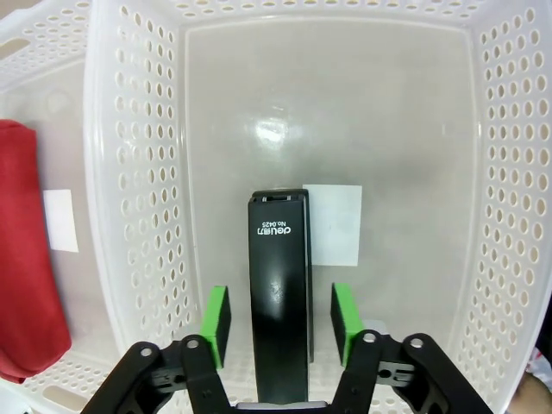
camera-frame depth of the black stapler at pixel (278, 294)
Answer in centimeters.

Around 14.9cm.

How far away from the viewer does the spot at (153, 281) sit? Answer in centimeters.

Roughly 15.7cm from the viewpoint.

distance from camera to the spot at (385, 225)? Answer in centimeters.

It's roughly 18.3cm from the lens.

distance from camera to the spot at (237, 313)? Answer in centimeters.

Around 20.7cm.

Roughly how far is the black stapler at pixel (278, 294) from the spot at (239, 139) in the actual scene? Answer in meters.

My estimate is 0.094m.

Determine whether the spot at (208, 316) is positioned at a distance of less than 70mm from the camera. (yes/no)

No

